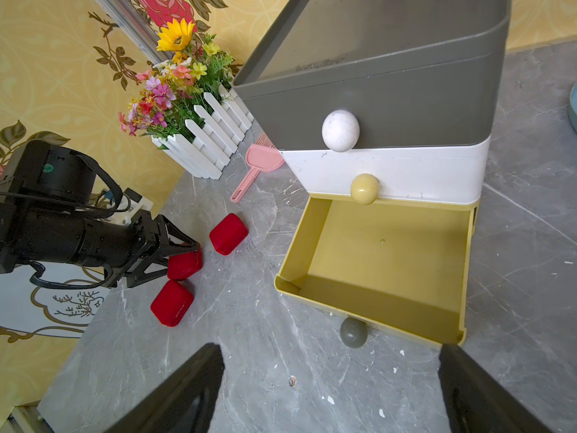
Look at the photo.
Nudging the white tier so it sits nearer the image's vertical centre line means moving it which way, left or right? Left.
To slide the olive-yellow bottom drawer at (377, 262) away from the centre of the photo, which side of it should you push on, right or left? Left.
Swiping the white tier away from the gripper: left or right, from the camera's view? Right.
